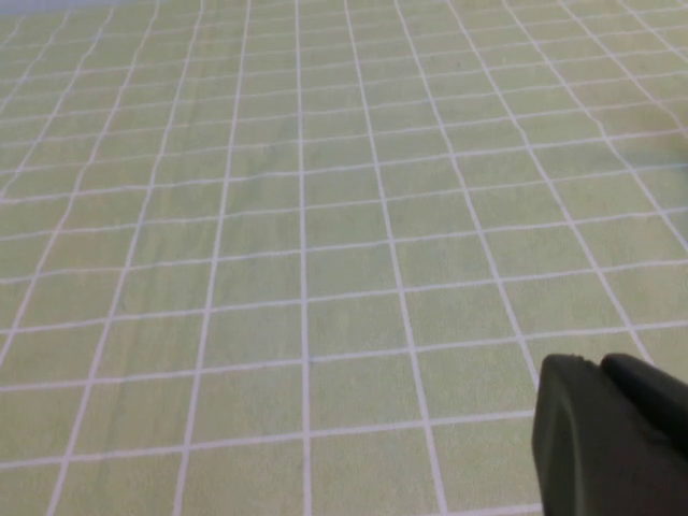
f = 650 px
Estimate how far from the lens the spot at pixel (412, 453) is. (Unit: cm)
26.4 centimetres.

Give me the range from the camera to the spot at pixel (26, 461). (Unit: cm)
That's 27.9 centimetres.

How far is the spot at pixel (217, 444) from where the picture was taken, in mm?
276 millimetres from the camera.

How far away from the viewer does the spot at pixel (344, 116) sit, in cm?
Looks like 49.4 centimetres.

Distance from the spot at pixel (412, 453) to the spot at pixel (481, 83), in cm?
The distance is about 34.2 centimetres.

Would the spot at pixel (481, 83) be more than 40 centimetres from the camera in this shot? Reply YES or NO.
YES

